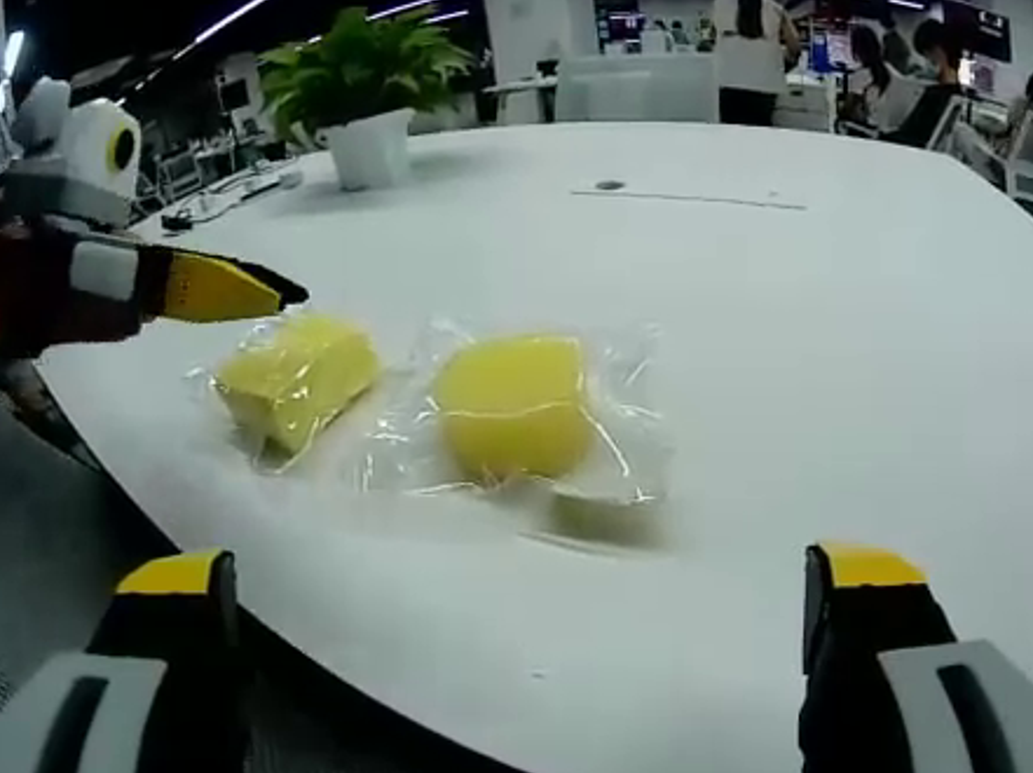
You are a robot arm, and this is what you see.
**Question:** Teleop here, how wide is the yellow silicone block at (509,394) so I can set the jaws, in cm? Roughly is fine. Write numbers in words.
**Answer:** Seven centimetres.

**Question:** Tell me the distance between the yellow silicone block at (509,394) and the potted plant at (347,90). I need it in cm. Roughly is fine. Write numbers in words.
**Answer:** Sixty-nine centimetres.

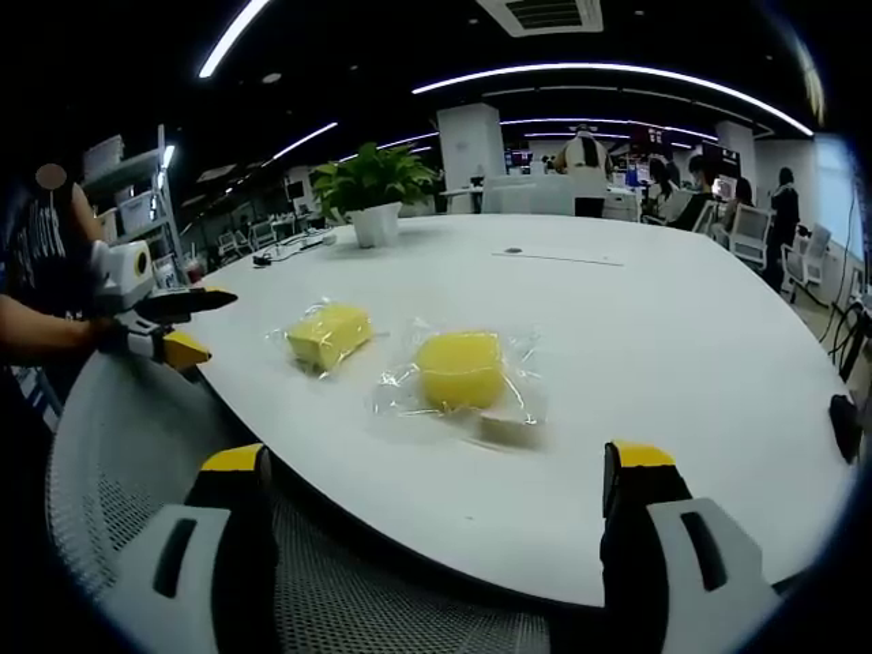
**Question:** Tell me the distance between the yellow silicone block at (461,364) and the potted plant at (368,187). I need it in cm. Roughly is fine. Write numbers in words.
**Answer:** Sixty-eight centimetres.

